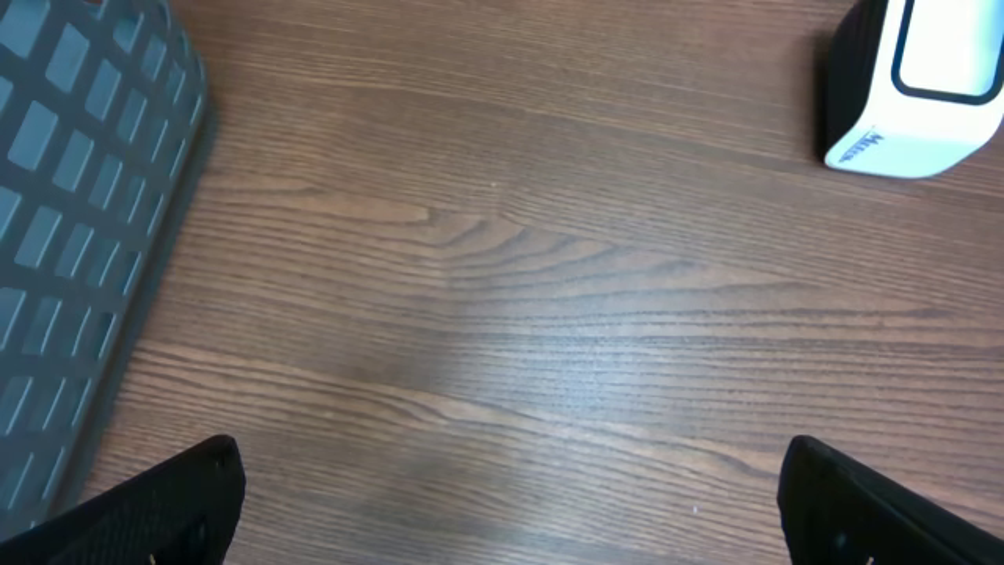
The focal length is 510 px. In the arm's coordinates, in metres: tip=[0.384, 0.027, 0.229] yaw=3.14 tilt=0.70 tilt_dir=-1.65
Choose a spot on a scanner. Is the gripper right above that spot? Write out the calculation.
Scanner: at (918, 79)
Going straight down, the gripper lands at: (476, 427)
Gap right in the image ≈ 0.275 m
Gap up in the image ≈ 0.217 m
Image right, in the arm's axes = (cos(yaw), sin(yaw)) = (cos(3.14), sin(3.14)) = (-1.000, 0.002)
Image up, in the arm's axes = (-sin(yaw), cos(yaw)) = (-0.002, -1.000)
Move = gap right * image right + gap up * image up = 0.275 * (-1.000, 0.002) + 0.217 * (-0.002, -1.000) = (-0.275, -0.216) m
Target = tip + move = (0.384, 0.027) + (-0.275, -0.216) = (0.109, -0.189) m
Distance to move = sqrt((-0.275)^2 + (-0.216)^2) = 0.350 m
Lined up (within 0.02 m)? 0.350 >= 0.02, so no
